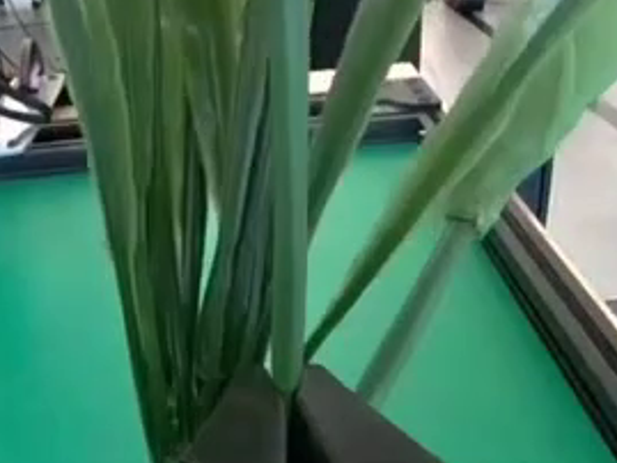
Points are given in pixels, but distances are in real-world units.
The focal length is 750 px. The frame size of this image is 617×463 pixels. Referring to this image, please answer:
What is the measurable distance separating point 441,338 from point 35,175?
32.9 cm

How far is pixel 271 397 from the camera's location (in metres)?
0.09

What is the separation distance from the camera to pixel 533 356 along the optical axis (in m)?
0.34

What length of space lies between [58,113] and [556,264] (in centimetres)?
37.8

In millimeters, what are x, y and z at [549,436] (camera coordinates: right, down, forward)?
(90, 79, 296)

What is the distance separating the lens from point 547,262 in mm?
381

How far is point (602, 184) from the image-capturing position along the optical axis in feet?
8.11

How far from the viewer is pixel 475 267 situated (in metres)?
0.41

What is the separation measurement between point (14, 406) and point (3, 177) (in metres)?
0.26

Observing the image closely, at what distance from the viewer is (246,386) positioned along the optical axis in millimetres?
96

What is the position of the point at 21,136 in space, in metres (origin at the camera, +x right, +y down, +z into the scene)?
(-0.214, -0.072, 0.536)

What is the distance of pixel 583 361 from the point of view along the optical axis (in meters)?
0.32

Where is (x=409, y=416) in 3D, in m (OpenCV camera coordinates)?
(0.040, 0.075, 0.308)

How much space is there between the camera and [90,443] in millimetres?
294

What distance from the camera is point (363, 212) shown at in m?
0.46
